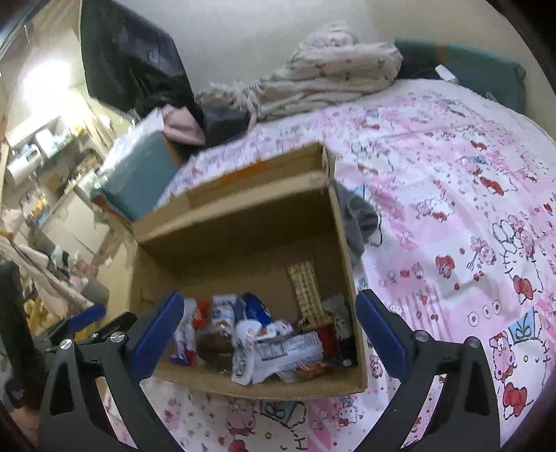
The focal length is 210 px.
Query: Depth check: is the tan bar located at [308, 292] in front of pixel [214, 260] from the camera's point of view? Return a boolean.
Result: True
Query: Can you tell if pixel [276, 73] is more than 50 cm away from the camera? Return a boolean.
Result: True
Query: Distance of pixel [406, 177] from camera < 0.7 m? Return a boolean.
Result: True
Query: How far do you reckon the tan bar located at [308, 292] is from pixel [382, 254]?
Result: About 11.8 cm
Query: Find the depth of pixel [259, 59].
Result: About 114.0 cm
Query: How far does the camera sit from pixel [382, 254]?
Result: About 26.4 cm
